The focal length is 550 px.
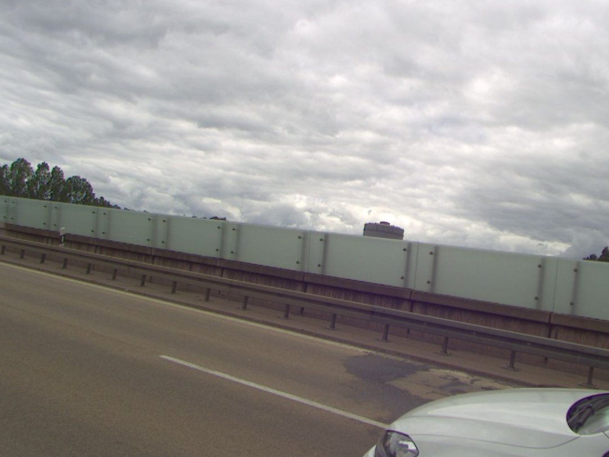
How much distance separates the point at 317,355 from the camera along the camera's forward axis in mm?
8829

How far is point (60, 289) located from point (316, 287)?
19.4ft

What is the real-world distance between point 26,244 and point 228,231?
26.2 ft

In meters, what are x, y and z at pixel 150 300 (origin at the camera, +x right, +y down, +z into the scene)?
(-3.61, 1.67, 13.83)

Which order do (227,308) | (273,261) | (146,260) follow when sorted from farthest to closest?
(146,260)
(273,261)
(227,308)

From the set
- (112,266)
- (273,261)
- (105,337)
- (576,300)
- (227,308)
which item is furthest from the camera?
(112,266)

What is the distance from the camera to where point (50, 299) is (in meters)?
11.8

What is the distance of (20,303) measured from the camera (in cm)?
1080

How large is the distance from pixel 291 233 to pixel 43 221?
1192 cm

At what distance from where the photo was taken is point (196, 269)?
53.3 feet

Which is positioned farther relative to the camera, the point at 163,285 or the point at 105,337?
the point at 163,285

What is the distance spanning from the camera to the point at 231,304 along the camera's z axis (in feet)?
47.4

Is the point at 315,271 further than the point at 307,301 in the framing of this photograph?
Yes

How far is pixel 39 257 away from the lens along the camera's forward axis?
2164 centimetres

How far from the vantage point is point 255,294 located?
12835 millimetres

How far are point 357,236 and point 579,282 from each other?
508 centimetres

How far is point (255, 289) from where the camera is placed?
12874 mm

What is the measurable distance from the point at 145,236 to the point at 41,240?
5952 millimetres

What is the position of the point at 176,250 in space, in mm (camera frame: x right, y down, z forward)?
(-3660, 631, 16864)

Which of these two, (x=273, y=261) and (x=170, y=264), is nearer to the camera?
(x=273, y=261)

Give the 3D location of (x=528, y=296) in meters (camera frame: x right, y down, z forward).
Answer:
(4.31, 1.24, 10.12)

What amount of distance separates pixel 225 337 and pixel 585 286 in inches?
256

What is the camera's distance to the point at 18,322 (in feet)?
29.0
